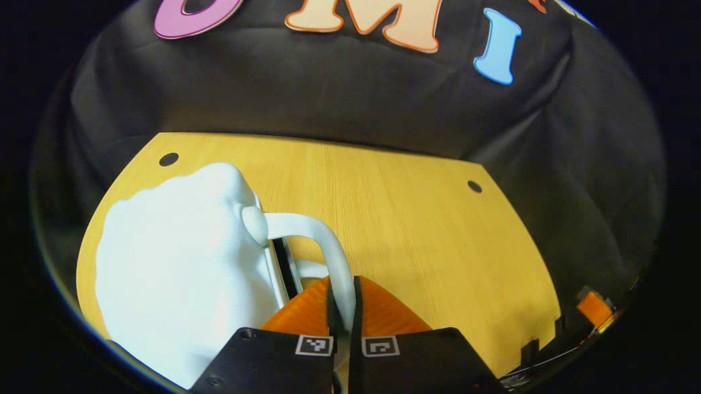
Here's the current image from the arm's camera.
The wooden counter at (402,226) nearer to the lens than point (399,290)?
No

From where this photo was taken, how far away is point (507,276)? [centimeters] No need to be exact.
37

From where this photo was taken, how far away is point (381,85)? [centimeters] No need to be exact.
42

Can you tell how far point (196,90) is from the camera? [centimeters] No need to be exact.
36

Estimate depth: point (511,137). [centimeters] No need to be exact.
56

How far does point (202,149) lie from the point of view of this shot? [centimeters] No need to be exact.
45

Estimate the camera's range to point (384,205). [centimeters] No need to be exact.
45

